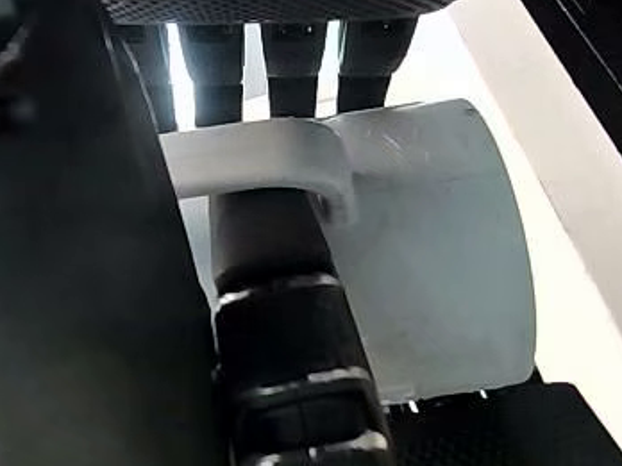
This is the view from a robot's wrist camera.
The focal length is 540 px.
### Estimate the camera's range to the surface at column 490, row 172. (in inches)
Roughly 3.9 inches

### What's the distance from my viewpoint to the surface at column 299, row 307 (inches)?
Roughly 3.2 inches

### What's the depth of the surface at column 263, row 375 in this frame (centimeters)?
Roughly 7.5 centimeters

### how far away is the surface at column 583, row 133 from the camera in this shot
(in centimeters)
Roughly 29.2 centimeters

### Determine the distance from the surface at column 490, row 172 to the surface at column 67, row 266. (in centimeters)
Roughly 7.5 centimeters

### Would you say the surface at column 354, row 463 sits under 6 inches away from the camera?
Yes

